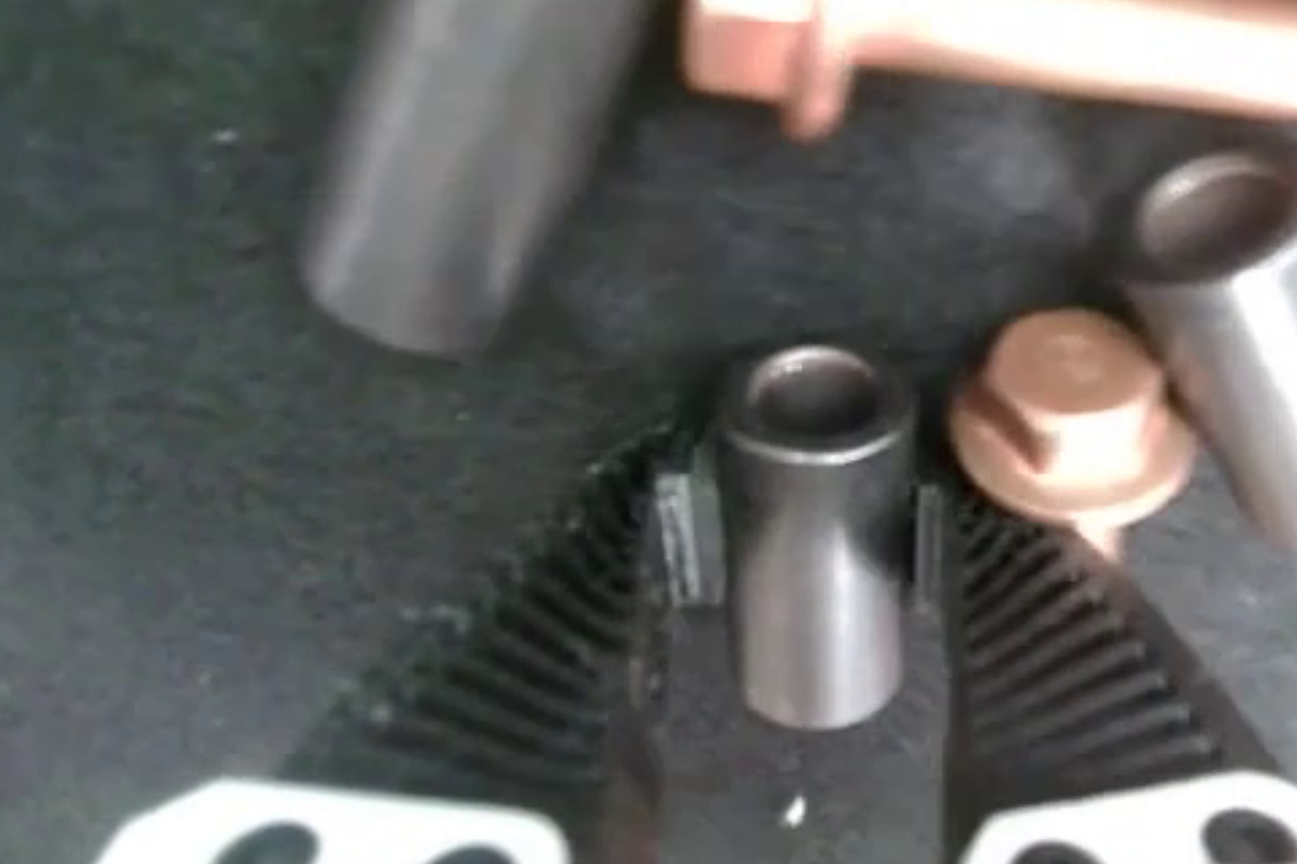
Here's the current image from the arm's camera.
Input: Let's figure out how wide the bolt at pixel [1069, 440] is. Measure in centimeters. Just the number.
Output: 2.0
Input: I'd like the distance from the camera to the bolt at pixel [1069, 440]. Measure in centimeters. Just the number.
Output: 10.6
